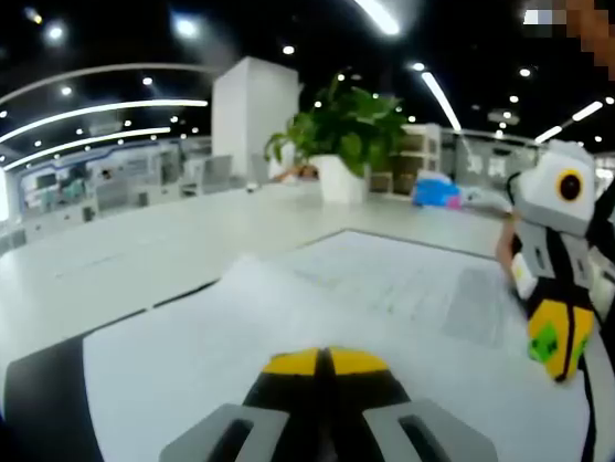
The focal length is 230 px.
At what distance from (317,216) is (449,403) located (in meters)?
0.425

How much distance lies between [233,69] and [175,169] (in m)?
1.827

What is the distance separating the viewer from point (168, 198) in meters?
2.320

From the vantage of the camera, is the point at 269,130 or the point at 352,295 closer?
the point at 352,295

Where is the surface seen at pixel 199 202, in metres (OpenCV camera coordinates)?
(-0.375, -0.099, 0.752)

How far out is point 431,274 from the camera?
0.219 meters

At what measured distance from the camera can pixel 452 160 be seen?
15.128 feet

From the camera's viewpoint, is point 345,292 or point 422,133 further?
point 422,133

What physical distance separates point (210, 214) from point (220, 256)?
11.65 inches

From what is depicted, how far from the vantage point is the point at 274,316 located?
0.168 metres

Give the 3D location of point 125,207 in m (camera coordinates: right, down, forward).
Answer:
(-1.940, -0.269, 1.941)

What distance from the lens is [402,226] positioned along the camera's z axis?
0.399 metres

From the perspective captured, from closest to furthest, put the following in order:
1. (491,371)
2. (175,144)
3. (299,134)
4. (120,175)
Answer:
(491,371) → (299,134) → (120,175) → (175,144)

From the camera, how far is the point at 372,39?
244.8cm

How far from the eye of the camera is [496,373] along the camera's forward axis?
8.6cm

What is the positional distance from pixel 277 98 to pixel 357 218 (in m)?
3.434

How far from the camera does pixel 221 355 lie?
127mm

